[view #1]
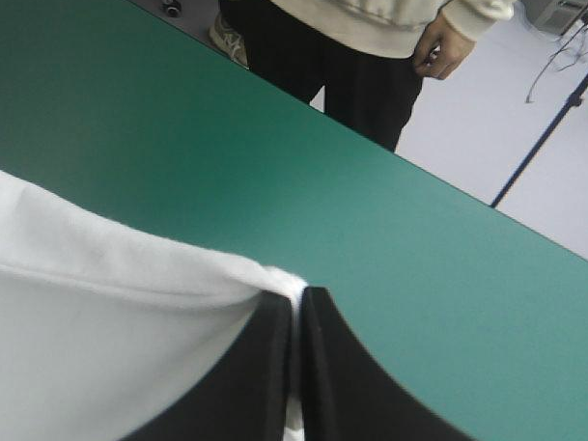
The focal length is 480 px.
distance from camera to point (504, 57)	203.1 cm
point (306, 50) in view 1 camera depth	76.6 cm
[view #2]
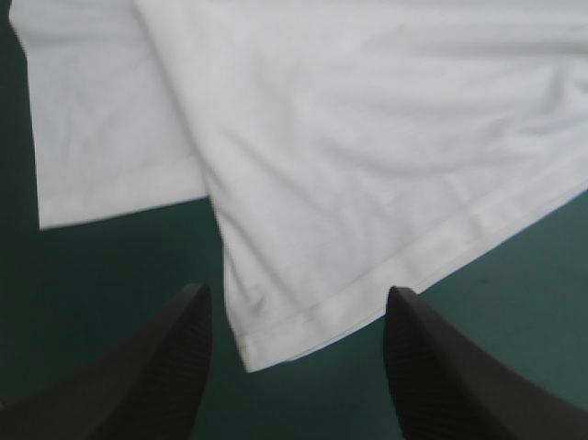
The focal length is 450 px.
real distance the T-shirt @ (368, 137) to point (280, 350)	13.6 cm
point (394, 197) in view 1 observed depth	56.6 cm
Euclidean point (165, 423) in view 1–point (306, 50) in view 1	76.4 cm
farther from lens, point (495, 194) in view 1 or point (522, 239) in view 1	Point (495, 194) in view 1
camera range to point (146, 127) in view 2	29.6 cm
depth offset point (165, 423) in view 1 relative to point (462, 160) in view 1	-163.9 cm
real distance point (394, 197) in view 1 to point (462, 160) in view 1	124.9 cm
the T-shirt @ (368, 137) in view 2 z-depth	27.3 cm
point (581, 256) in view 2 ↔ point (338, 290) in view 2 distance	13.2 cm
